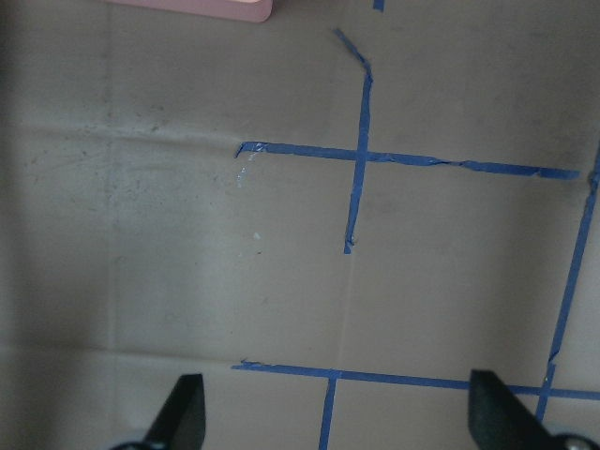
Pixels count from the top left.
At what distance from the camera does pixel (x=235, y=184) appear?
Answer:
44.2 centimetres
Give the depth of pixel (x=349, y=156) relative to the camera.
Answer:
43.6 centimetres
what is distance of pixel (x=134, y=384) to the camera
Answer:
48.8 centimetres
